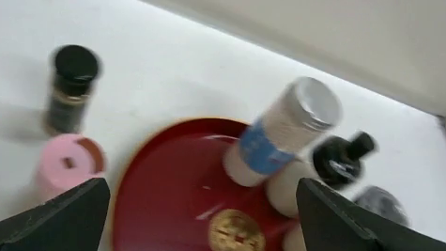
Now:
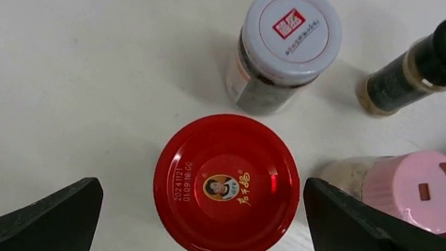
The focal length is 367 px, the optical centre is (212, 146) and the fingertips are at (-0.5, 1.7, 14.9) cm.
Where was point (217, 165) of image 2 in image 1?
out of view
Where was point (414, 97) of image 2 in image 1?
[79, 113]
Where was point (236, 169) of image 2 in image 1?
out of view
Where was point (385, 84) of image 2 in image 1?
[53, 112]
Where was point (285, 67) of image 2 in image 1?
out of view
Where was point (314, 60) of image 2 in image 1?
out of view
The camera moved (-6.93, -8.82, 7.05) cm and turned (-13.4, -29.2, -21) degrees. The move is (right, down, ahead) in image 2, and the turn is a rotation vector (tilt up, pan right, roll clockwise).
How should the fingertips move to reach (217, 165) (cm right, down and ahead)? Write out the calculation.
In image 1: out of view, so can't triangulate
Depth by eye ≈ 16.4 cm
Right of the camera = (x - centre x) × depth / focal length = (217 - 212) × 16.4 / 367 = 0.2 cm
Down from the camera = (y - centre y) × depth / focal length = (165 - 146) × 16.4 / 367 = 0.8 cm
From the fingertips = (right, down, depth) - fingertips = (0.2, 0.8, 16.4) - (-0.5, 1.7, 14.9) = (0.7, -0.9, 1.5) cm
Between the fingers? no
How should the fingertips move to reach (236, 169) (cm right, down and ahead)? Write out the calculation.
In image 1: out of view, so can't triangulate
Depth by eye ≈ 16.4 cm
Right of the camera = (x - centre x) × depth / focal length = (236 - 212) × 16.4 / 367 = 1.1 cm
Down from the camera = (y - centre y) × depth / focal length = (169 - 146) × 16.4 / 367 = 1.0 cm
From the fingertips = (right, down, depth) - fingertips = (1.1, 1.0, 16.4) - (-0.5, 1.7, 14.9) = (1.6, -0.7, 1.5) cm
Between the fingers? maybe
